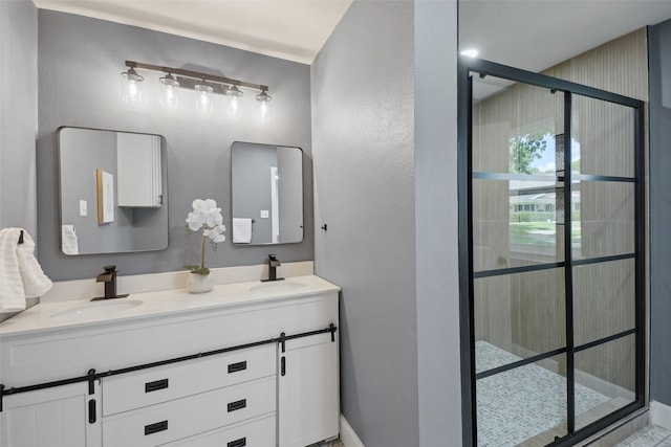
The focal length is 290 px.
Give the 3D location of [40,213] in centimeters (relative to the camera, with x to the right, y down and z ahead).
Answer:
(-167, -6, 163)

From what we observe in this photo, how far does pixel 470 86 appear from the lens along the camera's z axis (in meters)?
1.32

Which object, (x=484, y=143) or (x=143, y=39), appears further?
(x=143, y=39)

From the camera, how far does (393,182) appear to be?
4.21ft

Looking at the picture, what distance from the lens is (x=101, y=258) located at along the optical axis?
1747 millimetres

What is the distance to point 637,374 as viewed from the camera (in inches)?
74.4

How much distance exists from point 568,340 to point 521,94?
138 cm

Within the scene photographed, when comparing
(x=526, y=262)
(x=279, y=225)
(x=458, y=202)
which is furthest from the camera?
(x=279, y=225)

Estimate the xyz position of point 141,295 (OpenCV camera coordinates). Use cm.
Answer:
(-119, 44, 176)

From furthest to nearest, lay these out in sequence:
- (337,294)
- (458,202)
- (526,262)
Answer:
(337,294)
(526,262)
(458,202)

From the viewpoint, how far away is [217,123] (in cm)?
202

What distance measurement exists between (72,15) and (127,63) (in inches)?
16.0

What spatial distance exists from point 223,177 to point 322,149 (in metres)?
0.73

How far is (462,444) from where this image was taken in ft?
4.11

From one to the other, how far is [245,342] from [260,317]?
0.49ft

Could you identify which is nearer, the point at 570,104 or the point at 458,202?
the point at 458,202

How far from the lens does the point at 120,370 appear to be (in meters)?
1.33

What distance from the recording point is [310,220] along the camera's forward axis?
7.55ft

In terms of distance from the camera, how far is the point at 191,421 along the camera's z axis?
1.46 metres

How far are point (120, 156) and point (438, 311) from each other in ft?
6.66

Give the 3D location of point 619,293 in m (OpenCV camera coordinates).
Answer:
(1.84, 0.46, 1.87)

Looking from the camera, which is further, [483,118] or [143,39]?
[143,39]

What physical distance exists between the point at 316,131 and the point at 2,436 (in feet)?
7.25
